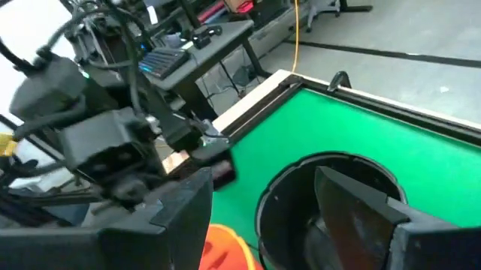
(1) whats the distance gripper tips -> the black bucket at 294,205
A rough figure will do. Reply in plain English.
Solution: The straight-line distance between the gripper tips and the black bucket at 294,205 is 302 millimeters.
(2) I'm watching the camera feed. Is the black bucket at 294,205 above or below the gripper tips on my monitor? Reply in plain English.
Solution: The black bucket at 294,205 appears below the gripper tips in the image.
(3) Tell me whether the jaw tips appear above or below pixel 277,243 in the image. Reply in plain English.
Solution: The jaw tips appear above pixel 277,243 in the image.
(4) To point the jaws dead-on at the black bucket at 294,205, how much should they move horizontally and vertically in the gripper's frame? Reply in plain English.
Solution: To center the black bucket at 294,205 on the tool axis, the gripper moves 68 millimeters to the right and 185 millimeters down.
